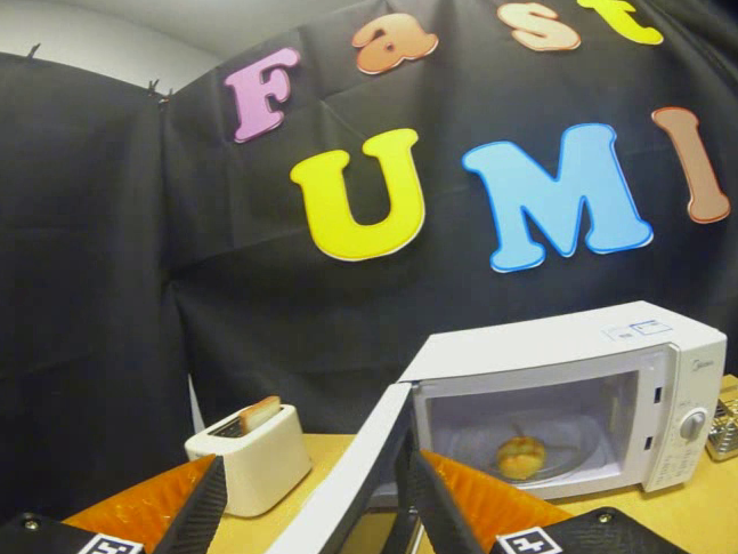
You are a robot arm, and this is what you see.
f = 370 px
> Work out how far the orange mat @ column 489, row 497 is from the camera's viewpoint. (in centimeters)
10.0 cm
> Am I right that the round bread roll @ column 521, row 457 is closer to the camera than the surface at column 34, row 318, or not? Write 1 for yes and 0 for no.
1
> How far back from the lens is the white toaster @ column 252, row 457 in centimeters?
43.7 cm
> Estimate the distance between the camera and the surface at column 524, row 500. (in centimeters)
9.4 cm
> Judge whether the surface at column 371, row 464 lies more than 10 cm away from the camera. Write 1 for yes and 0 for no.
1
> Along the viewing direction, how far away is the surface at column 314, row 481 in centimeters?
52.9 cm
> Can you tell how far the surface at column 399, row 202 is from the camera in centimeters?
76.1 cm
